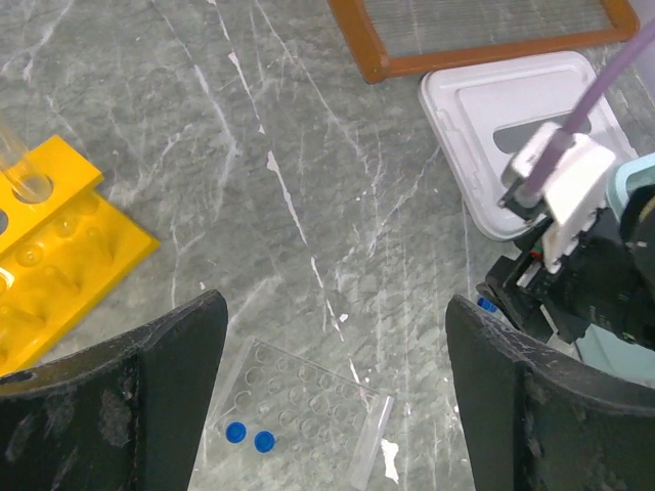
Relative to the camera, the spot at (22, 176) sits at a depth of 28 centimetres.
The range from the camera to the spot at (52, 446) is 6 centimetres.
From the viewpoint of this photo, the spot at (141, 349) is 9 centimetres away.
In camera coordinates, the spot at (286, 417) has a depth of 37 centimetres.
The depth of the spot at (514, 106) is 53 centimetres.
The spot at (141, 349) and the spot at (514, 106) sit about 55 centimetres from each other.
The picture puts the spot at (77, 435) at a depth of 7 centimetres.
